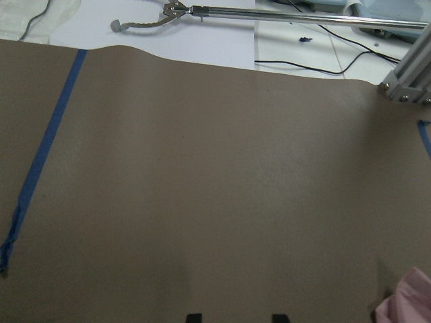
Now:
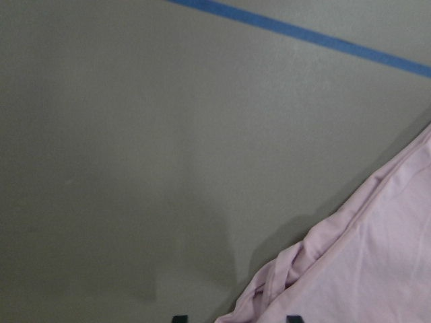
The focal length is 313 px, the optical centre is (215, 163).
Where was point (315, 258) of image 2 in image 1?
out of view
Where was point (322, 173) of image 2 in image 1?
out of view
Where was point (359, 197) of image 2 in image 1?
out of view
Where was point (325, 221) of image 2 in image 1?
out of view
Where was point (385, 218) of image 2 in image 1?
out of view
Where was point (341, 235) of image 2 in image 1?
out of view
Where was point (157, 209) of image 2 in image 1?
out of view
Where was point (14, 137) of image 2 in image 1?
out of view
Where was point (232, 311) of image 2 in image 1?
out of view
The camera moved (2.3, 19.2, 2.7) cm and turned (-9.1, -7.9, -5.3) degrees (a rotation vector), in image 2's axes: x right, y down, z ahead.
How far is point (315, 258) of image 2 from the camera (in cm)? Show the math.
In image 1: out of view, so can't triangulate
Depth by eye ≈ 19.4 cm
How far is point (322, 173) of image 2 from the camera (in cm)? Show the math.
In image 1: out of view, so can't triangulate
Depth by eye ≈ 21.9 cm
